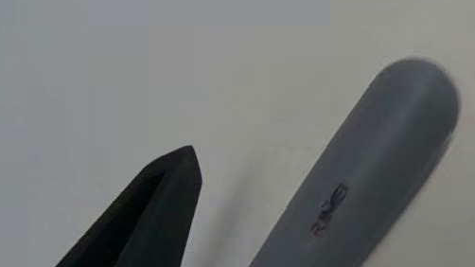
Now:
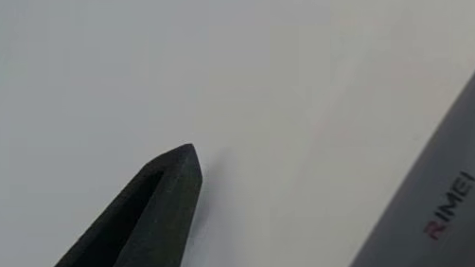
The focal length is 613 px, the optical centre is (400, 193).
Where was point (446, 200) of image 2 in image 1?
[327, 206]
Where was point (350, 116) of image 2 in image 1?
[261, 136]
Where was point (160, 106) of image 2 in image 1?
[98, 124]
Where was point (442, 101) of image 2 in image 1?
[338, 124]
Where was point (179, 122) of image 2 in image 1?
[115, 138]
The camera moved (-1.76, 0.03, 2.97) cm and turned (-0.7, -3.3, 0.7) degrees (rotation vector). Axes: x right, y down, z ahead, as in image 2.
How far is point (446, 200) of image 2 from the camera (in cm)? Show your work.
Same point in image 1: (327, 206)
Lens distortion: small
Corrected for the turn = (327, 206) rotated by (0.7, 3.3, -0.7) degrees = (363, 199)
Disparity in x = 363 - 446 = -83 px
Pixels from centre = 363 - 400 = -37 px
Depth = (focal length * move right - pixels from centre * move ahead) / disparity = (613 * (-1.76) - (-37) * 2.97) / (-83) = (-1078.88 - (-109.89)) / (-83) = -968.99 / (-83) = 11.7 cm
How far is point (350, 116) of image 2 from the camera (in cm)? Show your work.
Same point in image 1: (261, 136)
Lens distortion: small
Corrected for the turn = (261, 136) rotated by (0.7, 3.3, -0.7) degrees = (297, 131)
Disparity in x = 297 - 350 = -53 px
Pixels from centre = 297 - 400 = -103 px
Depth = (focal length * move right - pixels from centre * move ahead) / disparity = (613 * (-1.76) - (-103) * 2.97) / (-53) = (-1078.88 - (-305.91)) / (-53) = -772.97 / (-53) = 14.6 cm
